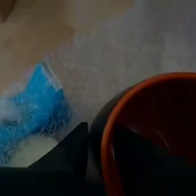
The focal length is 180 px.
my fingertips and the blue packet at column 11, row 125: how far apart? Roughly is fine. 9 cm
